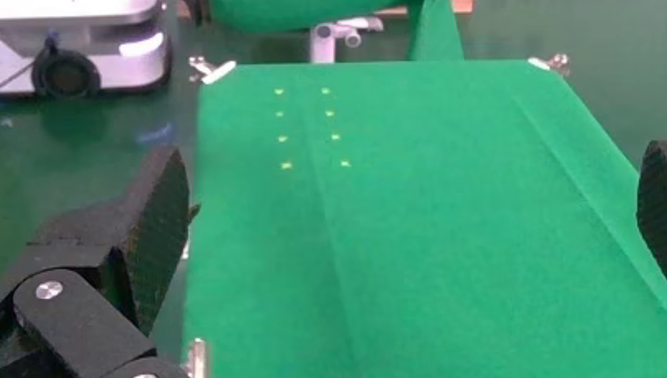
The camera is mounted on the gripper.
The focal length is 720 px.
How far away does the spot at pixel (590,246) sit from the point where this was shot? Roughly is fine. Approximately 0.78 m
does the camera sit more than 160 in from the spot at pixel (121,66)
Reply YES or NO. NO
